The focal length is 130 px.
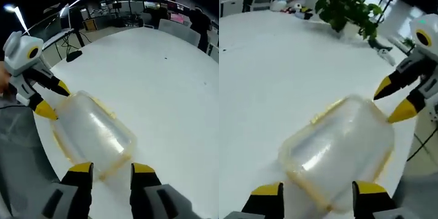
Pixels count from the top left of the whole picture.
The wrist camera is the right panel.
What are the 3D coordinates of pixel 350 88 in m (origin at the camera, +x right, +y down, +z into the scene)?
(0.062, -0.059, 0.361)

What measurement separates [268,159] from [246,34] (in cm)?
49.3

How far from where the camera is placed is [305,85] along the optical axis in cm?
30.1

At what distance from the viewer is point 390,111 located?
14.66 inches

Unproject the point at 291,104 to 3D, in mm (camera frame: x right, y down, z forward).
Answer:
(-74, -11, 252)

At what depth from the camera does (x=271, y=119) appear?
21.6cm

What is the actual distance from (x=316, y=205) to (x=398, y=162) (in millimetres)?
218

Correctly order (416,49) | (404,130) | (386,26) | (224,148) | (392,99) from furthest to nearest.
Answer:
(386,26) > (392,99) > (404,130) > (416,49) > (224,148)

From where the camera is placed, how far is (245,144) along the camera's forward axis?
171 millimetres

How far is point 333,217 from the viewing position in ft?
0.490

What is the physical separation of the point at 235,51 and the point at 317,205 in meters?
0.445

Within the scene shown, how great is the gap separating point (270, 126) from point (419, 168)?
1960mm

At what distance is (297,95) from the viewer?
0.273 metres

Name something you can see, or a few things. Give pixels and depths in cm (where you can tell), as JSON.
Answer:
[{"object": "potted plant", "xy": [347, 13], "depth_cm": 50.7}, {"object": "clear plastic food container", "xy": [338, 151]}]

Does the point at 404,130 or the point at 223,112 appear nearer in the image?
the point at 223,112

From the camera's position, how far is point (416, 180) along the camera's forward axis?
213 mm

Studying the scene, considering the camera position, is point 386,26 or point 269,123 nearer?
point 269,123

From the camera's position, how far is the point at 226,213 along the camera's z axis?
0.300 feet
